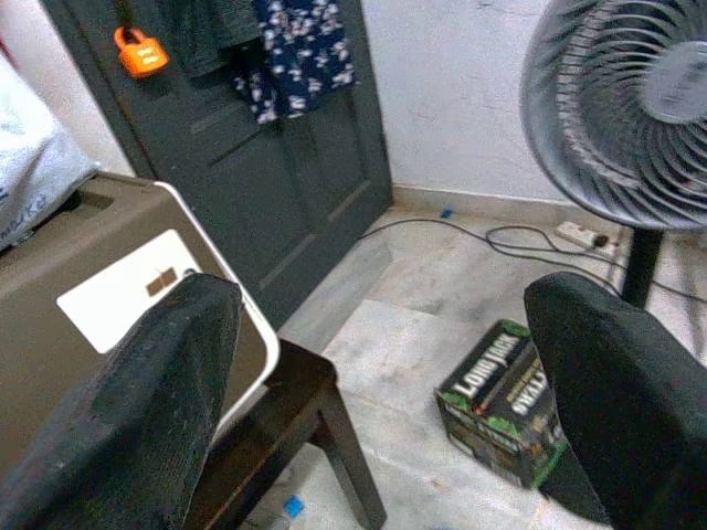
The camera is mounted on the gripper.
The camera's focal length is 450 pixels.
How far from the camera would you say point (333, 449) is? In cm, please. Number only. 60.6
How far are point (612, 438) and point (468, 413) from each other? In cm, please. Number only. 73.8
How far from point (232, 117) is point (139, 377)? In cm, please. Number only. 98.8
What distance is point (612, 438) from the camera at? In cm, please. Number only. 7.2
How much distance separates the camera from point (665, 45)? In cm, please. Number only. 36.0
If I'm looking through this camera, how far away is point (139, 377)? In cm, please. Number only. 6.1
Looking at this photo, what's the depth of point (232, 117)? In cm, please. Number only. 96.5
